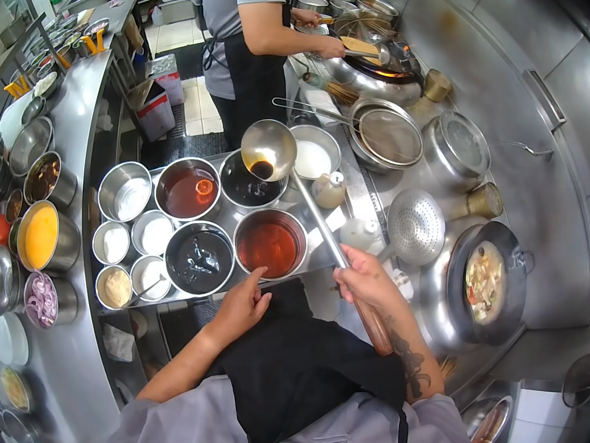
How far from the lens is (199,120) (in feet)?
5.21

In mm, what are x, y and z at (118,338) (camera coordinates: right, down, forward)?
(-675, 462, 700)

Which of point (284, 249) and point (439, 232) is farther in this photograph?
point (439, 232)

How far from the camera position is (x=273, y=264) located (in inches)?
26.42

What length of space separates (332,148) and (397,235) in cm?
37.0

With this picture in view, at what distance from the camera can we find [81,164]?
558 mm

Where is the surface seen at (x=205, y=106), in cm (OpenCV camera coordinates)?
(-64.9, -86.9, 161.9)

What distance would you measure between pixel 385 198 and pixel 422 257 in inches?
9.95

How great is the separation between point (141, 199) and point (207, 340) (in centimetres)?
48.6

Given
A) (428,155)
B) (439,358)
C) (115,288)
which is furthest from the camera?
(428,155)

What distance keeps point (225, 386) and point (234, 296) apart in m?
0.19

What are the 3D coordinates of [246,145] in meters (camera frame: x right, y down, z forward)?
(-0.111, -0.179, 0.556)

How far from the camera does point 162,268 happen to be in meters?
0.60

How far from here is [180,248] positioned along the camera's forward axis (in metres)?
0.59

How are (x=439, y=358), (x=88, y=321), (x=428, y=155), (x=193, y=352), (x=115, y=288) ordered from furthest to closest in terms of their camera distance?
1. (x=428, y=155)
2. (x=439, y=358)
3. (x=115, y=288)
4. (x=88, y=321)
5. (x=193, y=352)

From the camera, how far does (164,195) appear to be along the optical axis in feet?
2.01

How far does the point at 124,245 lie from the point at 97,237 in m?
0.09

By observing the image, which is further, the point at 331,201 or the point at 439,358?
the point at 439,358

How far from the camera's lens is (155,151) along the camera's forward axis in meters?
1.51

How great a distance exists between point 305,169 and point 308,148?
63 mm

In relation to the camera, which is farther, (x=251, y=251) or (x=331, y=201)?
(x=251, y=251)

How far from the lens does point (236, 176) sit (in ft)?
2.29

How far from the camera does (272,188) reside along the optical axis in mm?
713
